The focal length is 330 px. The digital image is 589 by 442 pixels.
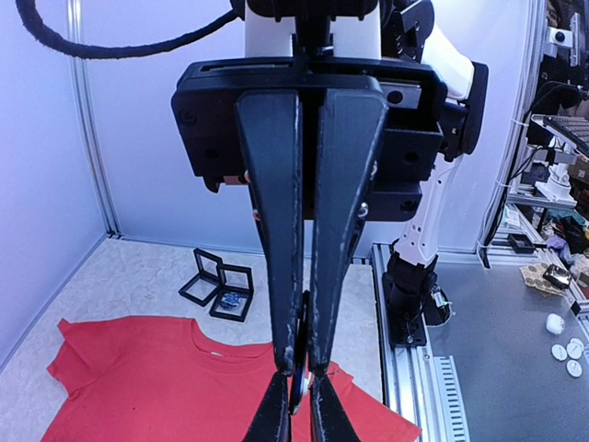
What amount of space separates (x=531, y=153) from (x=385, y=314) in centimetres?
49.7

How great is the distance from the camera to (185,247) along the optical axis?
77.5 centimetres

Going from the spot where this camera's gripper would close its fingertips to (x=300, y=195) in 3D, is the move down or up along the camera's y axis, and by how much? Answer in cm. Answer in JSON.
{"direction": "up", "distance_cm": 5.7}

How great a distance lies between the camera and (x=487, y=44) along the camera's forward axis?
517 millimetres

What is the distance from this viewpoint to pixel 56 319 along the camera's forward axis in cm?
54.0

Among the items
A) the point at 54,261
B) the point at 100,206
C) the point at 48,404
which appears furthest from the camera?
the point at 100,206

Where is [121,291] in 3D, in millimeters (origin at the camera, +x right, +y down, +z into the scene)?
(-379, 152, 632)

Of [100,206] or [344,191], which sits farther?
[100,206]

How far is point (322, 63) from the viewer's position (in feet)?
0.342

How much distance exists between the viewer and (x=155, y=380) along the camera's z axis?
1.501 ft

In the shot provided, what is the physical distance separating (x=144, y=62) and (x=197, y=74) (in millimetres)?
667

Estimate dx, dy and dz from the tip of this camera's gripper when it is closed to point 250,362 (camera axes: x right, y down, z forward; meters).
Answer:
(-0.075, 0.183, 0.410)

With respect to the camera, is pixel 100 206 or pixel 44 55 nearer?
pixel 44 55

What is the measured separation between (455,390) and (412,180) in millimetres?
491

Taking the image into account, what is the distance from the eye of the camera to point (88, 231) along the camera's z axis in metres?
0.750

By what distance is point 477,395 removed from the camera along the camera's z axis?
1.426 feet

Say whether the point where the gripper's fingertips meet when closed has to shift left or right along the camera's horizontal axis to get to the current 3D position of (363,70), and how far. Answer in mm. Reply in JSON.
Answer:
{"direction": "right", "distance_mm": 23}

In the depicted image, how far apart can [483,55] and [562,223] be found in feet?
8.034

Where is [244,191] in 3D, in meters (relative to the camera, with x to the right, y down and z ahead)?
(-0.120, -0.073, 0.762)

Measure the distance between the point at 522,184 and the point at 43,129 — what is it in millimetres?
1601

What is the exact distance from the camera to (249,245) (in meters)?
0.844

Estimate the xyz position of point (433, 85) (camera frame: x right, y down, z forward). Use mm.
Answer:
(51, -50, 104)

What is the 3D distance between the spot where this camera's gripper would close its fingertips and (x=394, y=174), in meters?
0.086

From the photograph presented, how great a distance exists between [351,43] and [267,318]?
21.95 inches

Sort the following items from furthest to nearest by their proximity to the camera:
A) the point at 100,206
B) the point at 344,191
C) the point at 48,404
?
the point at 100,206, the point at 48,404, the point at 344,191

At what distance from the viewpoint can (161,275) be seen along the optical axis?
684 mm

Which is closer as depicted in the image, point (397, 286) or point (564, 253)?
point (397, 286)
